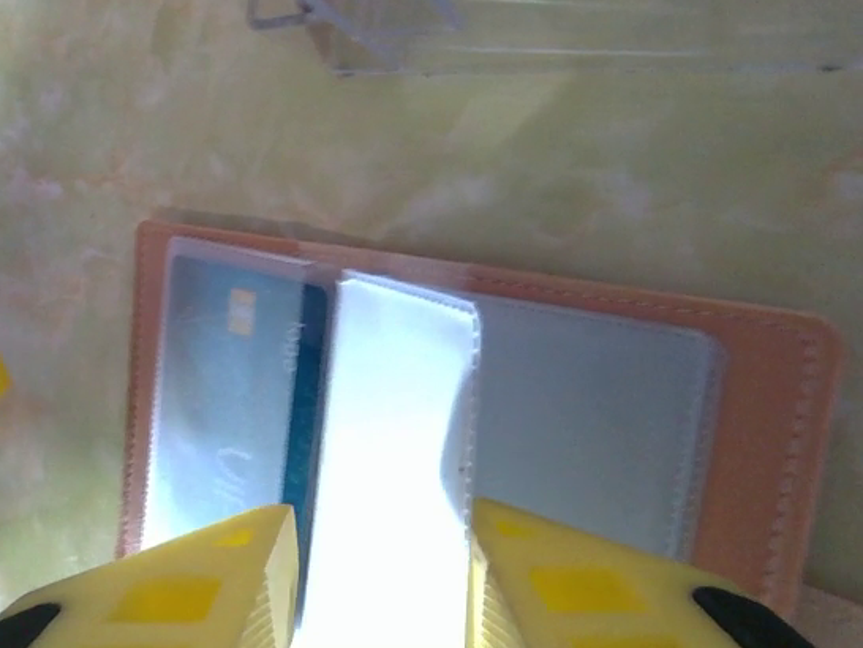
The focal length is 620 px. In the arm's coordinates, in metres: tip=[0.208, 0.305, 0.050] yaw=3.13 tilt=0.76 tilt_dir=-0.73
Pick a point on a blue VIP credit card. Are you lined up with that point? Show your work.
Blue VIP credit card: at (310, 381)
Spot straight below the gripper: (463, 483)
Error right in the image ≈ -0.036 m
Error up in the image ≈ 0.018 m
Image right, in the arm's axes = (cos(yaw), sin(yaw)) = (cos(3.13), sin(3.13)) = (-1.000, 0.012)
Image up, in the arm's axes = (-sin(yaw), cos(yaw)) = (-0.012, -1.000)
Move = error right · image right + error up · image up = -0.036 · (-1.000, 0.012) + 0.018 · (-0.012, -1.000) = (0.036, -0.018) m
Target = tip + move = (0.208, 0.305) + (0.036, -0.018) = (0.244, 0.287) m
Distance to move = √(0.036² + (-0.018)²) = 0.040 m
Lined up (within 0.02 m)? 0.040 ≥ 0.02, so no
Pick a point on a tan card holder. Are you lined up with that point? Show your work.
Tan card holder: at (762, 429)
Spot straight below the gripper: (463, 483)
Error right in the image ≈ 0.048 m
Error up in the image ≈ 0.014 m
Image right, in the arm's axes = (cos(yaw), sin(yaw)) = (cos(3.13), sin(3.13)) = (-1.000, 0.012)
Image up, in the arm's axes = (-sin(yaw), cos(yaw)) = (-0.012, -1.000)
Move = error right · image right + error up · image up = 0.048 · (-1.000, 0.012) + 0.014 · (-0.012, -1.000) = (-0.048, -0.013) m
Target = tip + move = (0.208, 0.305) + (-0.048, -0.013) = (0.160, 0.292) m
Distance to move = √((-0.048)² + (-0.013)²) = 0.050 m
Lined up (within 0.02 m)? 0.050 ≥ 0.02, so no
